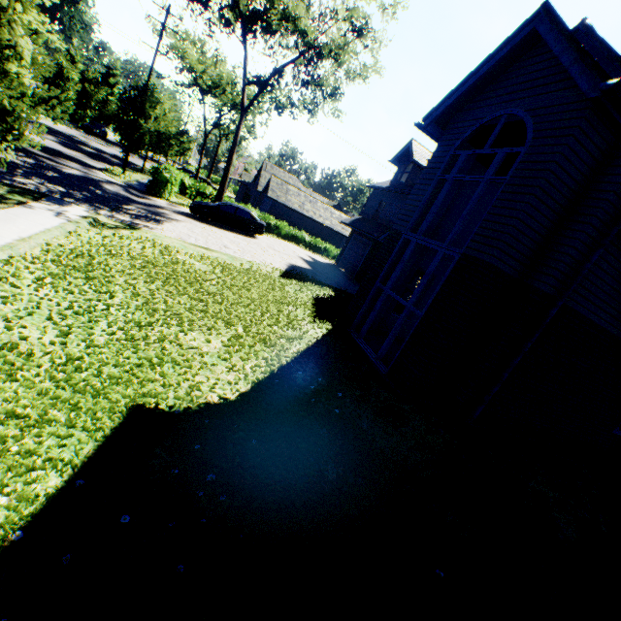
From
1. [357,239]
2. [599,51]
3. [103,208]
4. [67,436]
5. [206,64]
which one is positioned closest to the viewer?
[67,436]

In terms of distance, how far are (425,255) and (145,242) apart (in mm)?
10336

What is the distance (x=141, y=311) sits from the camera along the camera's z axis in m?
7.12

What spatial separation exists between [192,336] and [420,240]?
6481mm

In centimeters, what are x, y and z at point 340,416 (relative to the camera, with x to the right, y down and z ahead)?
(57, 204, 596)

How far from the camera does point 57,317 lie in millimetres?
5793

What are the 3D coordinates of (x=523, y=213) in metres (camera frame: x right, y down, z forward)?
(4.31, -1.95, 6.28)

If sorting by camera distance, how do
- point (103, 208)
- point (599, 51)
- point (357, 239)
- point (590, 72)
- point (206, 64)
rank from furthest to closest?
point (206, 64)
point (357, 239)
point (103, 208)
point (599, 51)
point (590, 72)

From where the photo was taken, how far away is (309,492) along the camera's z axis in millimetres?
4078

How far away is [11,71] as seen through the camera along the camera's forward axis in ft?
23.2

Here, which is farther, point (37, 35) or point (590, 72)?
point (37, 35)

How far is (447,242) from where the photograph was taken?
774 centimetres

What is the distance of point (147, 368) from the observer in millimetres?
5461

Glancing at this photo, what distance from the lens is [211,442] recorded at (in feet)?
14.5

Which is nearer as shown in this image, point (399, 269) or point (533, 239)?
point (533, 239)

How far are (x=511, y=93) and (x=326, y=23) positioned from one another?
21.2 metres

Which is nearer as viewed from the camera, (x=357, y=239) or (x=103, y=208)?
(x=103, y=208)

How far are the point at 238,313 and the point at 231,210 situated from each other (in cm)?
1363

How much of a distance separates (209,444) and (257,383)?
5.63ft

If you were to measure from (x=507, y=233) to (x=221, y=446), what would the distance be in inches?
262

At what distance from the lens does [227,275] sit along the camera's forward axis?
37.4 feet

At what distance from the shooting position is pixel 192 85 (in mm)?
34062

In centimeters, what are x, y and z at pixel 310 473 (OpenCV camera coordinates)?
(1, 231, 441)
